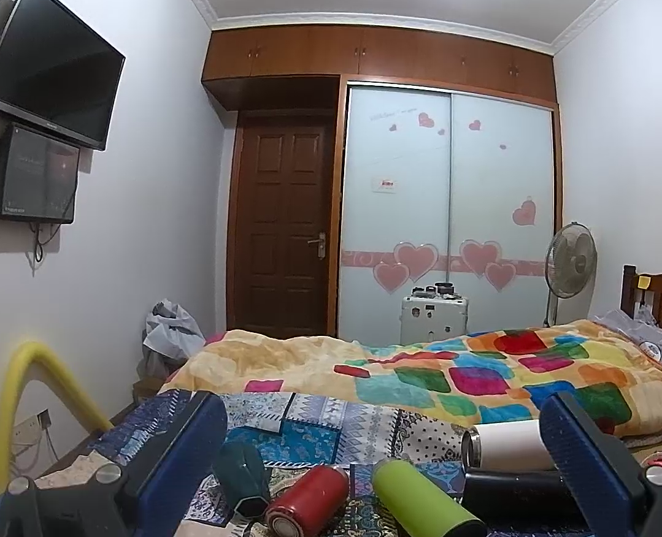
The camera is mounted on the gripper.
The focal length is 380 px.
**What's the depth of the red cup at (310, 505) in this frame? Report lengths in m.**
Maybe 0.349 m.

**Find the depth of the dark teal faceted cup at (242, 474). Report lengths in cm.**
I'd say 40.2 cm.

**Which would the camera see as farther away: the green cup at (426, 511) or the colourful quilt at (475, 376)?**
The colourful quilt sits farther back.

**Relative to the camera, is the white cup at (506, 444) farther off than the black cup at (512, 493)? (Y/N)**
Y

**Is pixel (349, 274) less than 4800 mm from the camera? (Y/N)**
Y

